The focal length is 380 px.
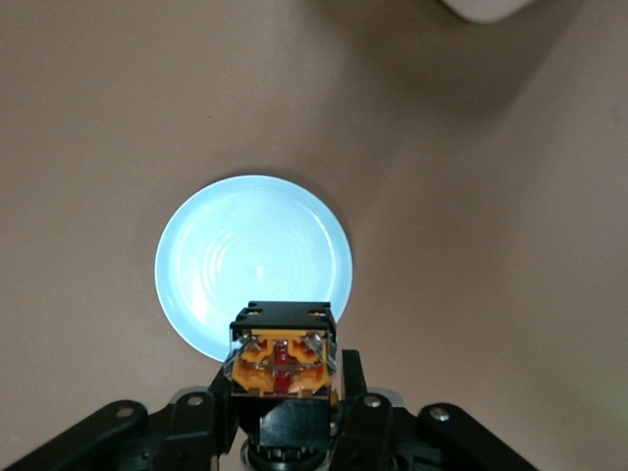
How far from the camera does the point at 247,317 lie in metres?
0.136

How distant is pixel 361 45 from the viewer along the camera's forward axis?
1.191ft

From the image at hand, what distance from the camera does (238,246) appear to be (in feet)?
1.208

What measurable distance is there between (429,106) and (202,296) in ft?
0.959

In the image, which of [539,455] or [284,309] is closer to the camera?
[284,309]

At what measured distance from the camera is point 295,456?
12.2cm

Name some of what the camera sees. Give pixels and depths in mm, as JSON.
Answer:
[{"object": "blue plate", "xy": [252, 265], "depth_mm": 372}, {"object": "orange switch", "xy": [282, 359], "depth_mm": 123}]

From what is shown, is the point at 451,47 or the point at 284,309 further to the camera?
the point at 451,47

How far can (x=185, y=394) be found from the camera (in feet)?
0.398

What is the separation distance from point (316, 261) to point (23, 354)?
0.296 m

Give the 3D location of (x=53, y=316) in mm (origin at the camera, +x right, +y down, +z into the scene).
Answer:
(-253, 74, 362)

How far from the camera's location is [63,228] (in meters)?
0.353

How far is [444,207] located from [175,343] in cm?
30.6

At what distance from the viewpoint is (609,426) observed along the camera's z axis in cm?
45.1

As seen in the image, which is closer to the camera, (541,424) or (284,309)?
(284,309)

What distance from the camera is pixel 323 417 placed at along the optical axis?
120 mm

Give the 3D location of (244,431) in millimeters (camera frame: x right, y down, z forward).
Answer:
(-24, 63, 124)

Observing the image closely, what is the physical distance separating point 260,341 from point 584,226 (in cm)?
42.8
